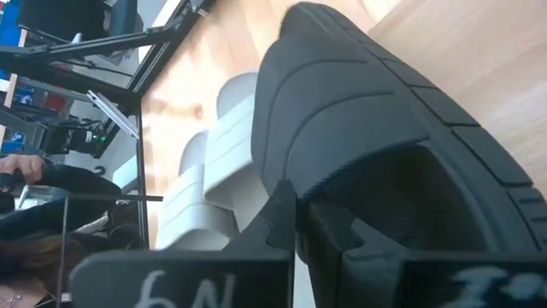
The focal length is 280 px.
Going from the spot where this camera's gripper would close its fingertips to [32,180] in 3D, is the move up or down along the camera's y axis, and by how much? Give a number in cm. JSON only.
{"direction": "down", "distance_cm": 4.1}

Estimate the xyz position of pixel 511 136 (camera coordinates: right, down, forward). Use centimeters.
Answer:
(12.7, -0.8, 14.5)

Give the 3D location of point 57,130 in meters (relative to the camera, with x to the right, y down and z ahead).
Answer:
(-0.598, -0.058, 0.765)

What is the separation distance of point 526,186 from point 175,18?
594 millimetres

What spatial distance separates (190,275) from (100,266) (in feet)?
0.04

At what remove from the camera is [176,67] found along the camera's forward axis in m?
0.55

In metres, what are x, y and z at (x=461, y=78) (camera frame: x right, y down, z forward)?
(0.116, -0.045, 0.167)

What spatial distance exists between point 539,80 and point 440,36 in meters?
0.06

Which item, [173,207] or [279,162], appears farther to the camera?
[173,207]

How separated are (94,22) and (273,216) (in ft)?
11.35

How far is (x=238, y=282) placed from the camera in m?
0.03

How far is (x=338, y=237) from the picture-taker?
66 millimetres

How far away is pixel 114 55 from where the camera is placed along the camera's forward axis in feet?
1.80

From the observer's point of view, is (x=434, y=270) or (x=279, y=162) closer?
(x=434, y=270)

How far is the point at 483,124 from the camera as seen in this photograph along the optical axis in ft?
0.51

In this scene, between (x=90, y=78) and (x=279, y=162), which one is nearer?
(x=279, y=162)

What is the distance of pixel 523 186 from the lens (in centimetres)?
8.3

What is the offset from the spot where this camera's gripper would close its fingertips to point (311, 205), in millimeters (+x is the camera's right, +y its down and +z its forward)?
(2, -2, -24)

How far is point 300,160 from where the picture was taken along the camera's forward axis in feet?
0.32

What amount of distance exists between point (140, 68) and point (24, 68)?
0.688ft

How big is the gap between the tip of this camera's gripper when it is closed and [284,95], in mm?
44

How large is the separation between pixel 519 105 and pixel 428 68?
5.6 cm

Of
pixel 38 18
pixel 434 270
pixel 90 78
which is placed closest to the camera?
pixel 434 270

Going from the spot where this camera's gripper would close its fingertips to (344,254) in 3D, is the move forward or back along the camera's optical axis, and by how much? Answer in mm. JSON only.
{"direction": "back", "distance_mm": 49}

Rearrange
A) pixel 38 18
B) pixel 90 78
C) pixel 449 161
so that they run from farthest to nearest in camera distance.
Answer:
pixel 38 18
pixel 90 78
pixel 449 161

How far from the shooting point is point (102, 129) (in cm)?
81.5

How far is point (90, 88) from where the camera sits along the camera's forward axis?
61.3 centimetres
